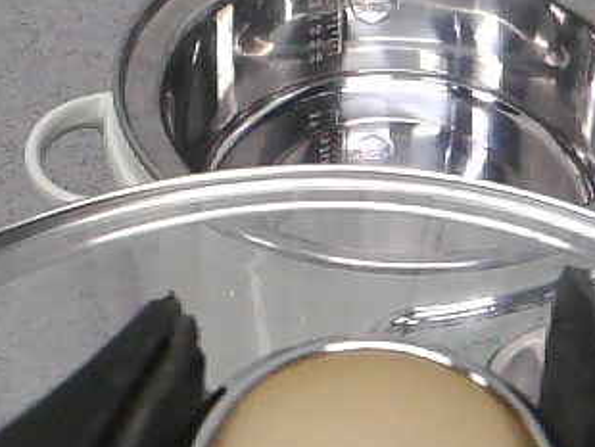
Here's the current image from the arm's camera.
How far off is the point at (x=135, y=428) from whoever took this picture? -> Roughly 0.095 metres from the viewpoint.
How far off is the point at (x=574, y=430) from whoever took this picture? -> Roughly 0.106 metres from the viewpoint.
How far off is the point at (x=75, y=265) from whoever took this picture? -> Roughly 0.198 metres from the viewpoint.
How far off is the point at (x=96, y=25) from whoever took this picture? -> Roughly 0.646 metres from the viewpoint.
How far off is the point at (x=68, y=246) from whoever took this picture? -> Roughly 0.197 metres from the viewpoint.
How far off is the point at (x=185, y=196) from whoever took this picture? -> Roughly 0.203 metres from the viewpoint.
